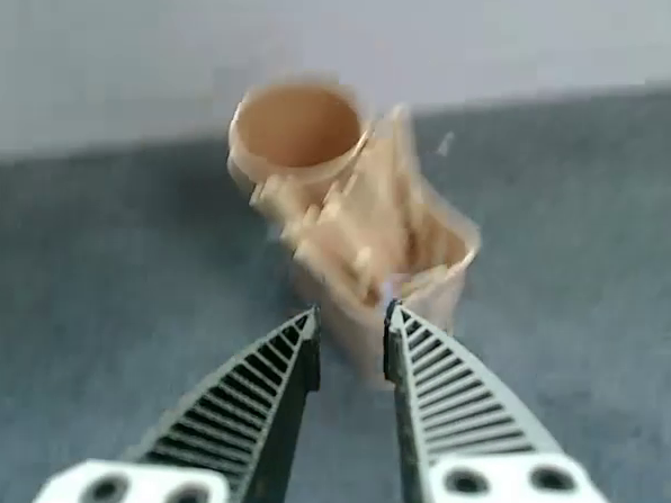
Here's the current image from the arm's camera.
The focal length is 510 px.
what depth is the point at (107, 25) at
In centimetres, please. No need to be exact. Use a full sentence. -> As far as I can tell, the point at (107, 25) is 42 centimetres from the camera.
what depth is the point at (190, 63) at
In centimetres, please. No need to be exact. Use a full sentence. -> As far as I can tell, the point at (190, 63) is 46 centimetres from the camera.
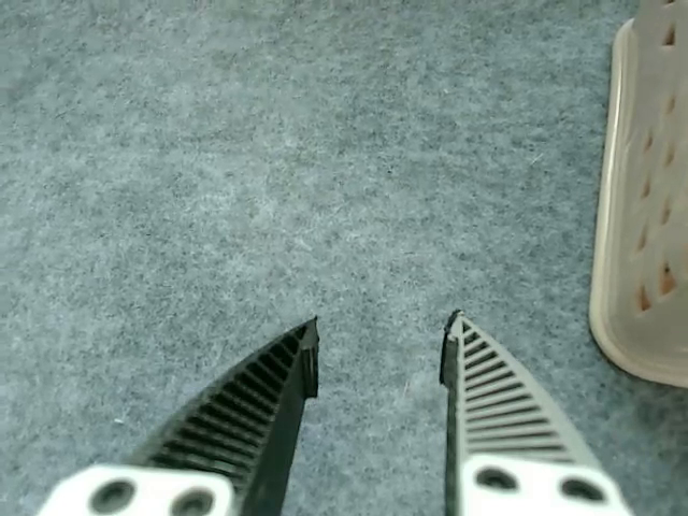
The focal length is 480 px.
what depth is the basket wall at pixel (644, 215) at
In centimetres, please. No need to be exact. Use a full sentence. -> As far as I can tell, the basket wall at pixel (644, 215) is 14 centimetres from the camera.
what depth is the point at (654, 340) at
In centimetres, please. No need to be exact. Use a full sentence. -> As far as I can tell, the point at (654, 340) is 13 centimetres from the camera.
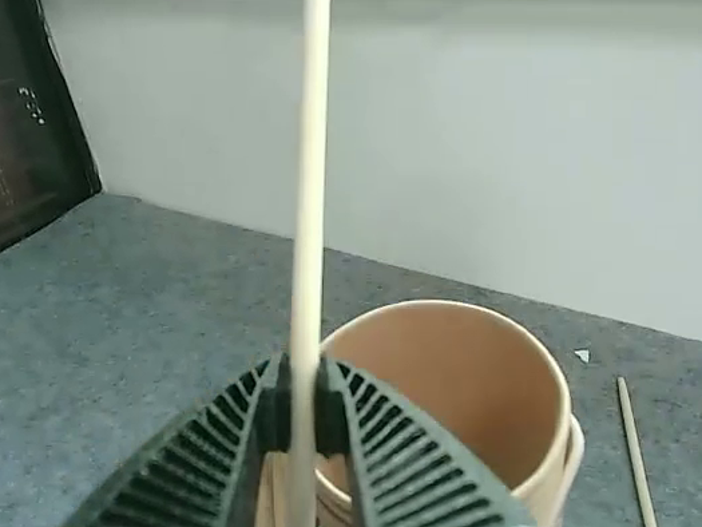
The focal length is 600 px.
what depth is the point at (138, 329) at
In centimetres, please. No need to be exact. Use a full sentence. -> As far as I can tell, the point at (138, 329) is 52 centimetres from the camera.
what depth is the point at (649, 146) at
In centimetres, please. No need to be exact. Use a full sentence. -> As far as I can tell, the point at (649, 146) is 37 centimetres from the camera.
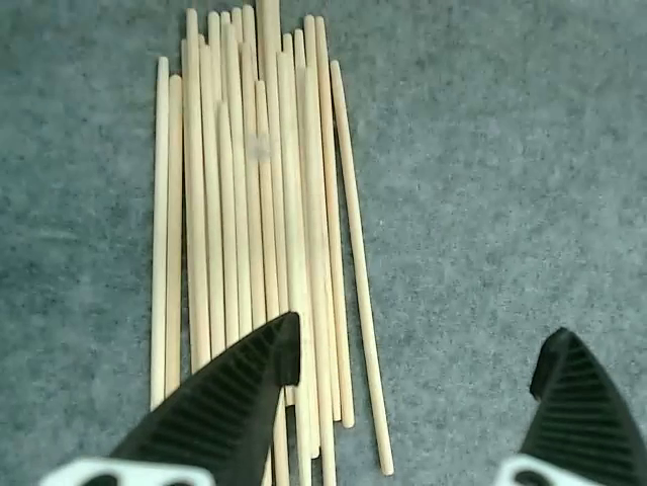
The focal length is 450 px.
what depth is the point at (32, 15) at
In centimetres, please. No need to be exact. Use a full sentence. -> As far as I can tell, the point at (32, 15) is 21 centimetres from the camera.
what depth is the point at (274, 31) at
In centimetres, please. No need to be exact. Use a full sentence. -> As far as I can tell, the point at (274, 31) is 22 centimetres from the camera.
